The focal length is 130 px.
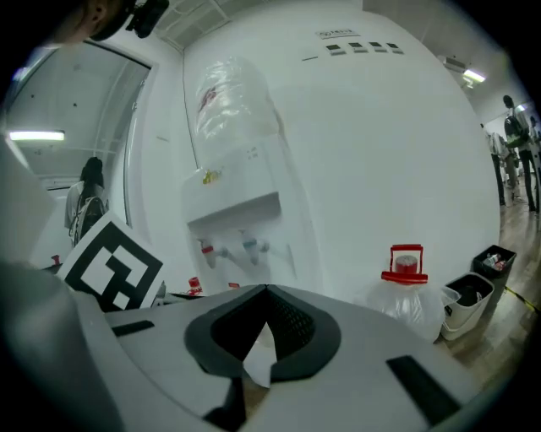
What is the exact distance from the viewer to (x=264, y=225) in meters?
0.23

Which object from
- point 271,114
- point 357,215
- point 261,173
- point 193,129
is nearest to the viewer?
point 261,173

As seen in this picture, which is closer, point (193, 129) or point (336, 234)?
point (336, 234)

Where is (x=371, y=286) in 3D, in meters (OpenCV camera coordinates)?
(0.380, 0.254, 0.368)

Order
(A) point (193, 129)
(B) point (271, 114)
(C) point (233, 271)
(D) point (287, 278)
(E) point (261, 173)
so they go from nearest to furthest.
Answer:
(E) point (261, 173) < (D) point (287, 278) < (C) point (233, 271) < (B) point (271, 114) < (A) point (193, 129)

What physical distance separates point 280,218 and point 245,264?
131 mm

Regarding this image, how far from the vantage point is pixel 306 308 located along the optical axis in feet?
0.21

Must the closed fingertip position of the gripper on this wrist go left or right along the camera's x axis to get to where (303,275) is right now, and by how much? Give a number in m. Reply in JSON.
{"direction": "right", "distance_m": 0.069}

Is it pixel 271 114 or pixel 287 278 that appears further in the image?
pixel 271 114

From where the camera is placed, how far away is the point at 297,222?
20.1 centimetres

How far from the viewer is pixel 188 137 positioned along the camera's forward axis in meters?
0.61

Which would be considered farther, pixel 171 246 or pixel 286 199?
pixel 171 246

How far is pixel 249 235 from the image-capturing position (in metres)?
0.25

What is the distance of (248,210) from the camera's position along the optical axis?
238 mm

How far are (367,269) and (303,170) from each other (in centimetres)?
43.6

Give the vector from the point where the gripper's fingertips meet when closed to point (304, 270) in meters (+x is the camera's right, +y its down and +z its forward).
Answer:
(0.069, 0.039, 0.106)

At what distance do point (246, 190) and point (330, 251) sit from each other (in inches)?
14.85

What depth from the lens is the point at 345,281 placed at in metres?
0.41

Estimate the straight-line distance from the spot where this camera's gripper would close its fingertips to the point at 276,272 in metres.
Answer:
0.15

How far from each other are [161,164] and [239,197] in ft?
2.69

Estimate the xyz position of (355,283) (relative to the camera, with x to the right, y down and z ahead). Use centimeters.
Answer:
(32.4, 24.7, 39.8)

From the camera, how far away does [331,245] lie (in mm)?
425

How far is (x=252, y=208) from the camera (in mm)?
234

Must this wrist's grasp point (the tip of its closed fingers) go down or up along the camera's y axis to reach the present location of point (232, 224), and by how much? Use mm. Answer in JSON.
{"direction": "up", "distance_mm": 42}

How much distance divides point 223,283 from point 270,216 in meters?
0.22

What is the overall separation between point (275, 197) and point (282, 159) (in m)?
0.06

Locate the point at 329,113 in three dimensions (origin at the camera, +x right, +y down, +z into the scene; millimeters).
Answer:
(225, -397, 375)
